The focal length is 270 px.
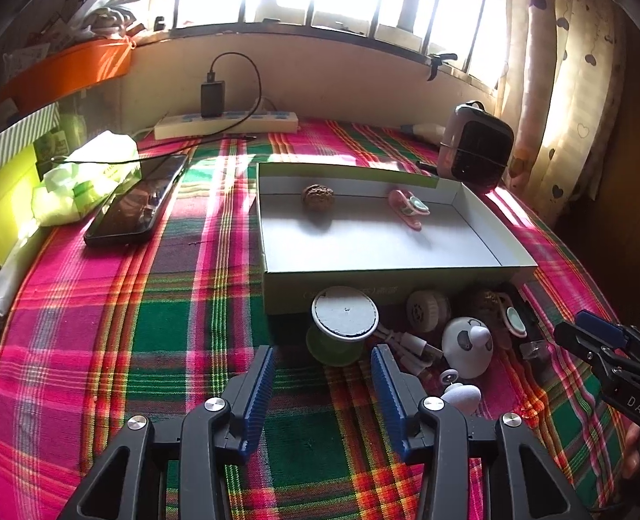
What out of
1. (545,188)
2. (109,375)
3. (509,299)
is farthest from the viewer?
(545,188)

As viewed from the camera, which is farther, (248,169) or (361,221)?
(248,169)

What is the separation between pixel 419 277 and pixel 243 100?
20.61 inches

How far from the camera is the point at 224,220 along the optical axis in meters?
0.22

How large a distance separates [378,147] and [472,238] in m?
0.27

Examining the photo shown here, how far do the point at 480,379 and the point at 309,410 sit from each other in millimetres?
114

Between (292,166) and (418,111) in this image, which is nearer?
(292,166)

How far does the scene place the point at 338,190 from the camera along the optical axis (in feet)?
0.89

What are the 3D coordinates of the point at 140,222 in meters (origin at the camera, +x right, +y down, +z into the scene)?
(-0.155, -0.036, 0.197)

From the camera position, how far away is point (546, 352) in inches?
6.31

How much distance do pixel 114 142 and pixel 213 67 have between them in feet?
1.00

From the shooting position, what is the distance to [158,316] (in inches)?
5.70

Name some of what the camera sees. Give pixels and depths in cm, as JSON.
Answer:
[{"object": "pink clip", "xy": [406, 207], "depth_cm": 26.3}, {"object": "brown walnut", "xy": [318, 196], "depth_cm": 23.0}, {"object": "white cap", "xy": [343, 324], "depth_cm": 12.5}]

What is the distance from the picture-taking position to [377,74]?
0.50 m

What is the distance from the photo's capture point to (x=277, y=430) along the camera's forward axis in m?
0.11

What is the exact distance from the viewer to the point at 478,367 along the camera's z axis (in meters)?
0.14

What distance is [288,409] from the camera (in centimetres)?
11.9

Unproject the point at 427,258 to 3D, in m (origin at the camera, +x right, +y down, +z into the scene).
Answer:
(0.093, -0.002, 0.223)
